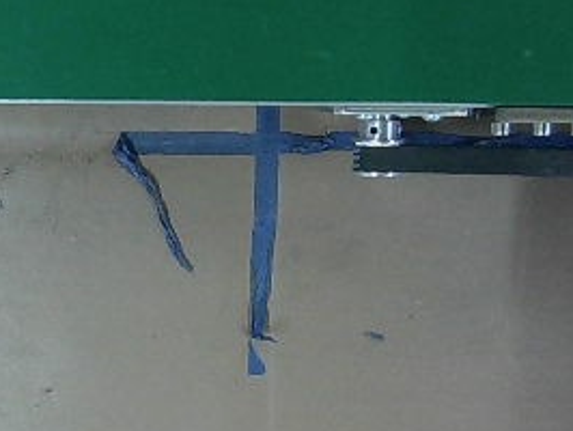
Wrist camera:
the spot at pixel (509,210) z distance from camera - 0.45 m
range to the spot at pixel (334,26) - 0.36 m
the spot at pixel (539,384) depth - 0.46 m
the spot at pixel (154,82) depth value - 0.35 m
